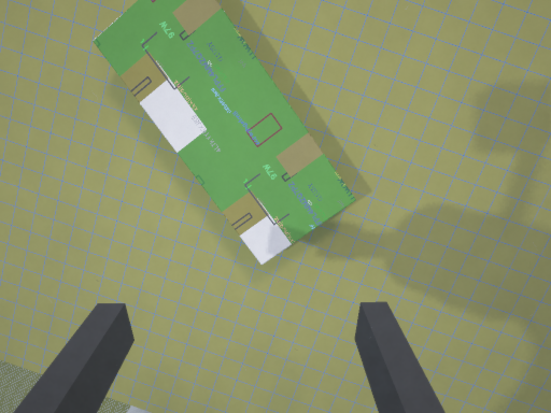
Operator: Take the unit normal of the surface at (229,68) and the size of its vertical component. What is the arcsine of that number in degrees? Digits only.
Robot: 90
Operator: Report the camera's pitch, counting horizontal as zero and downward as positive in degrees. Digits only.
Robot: 81
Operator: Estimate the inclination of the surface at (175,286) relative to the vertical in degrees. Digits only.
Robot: 90
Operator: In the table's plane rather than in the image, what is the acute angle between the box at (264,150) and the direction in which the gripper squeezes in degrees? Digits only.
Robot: 54
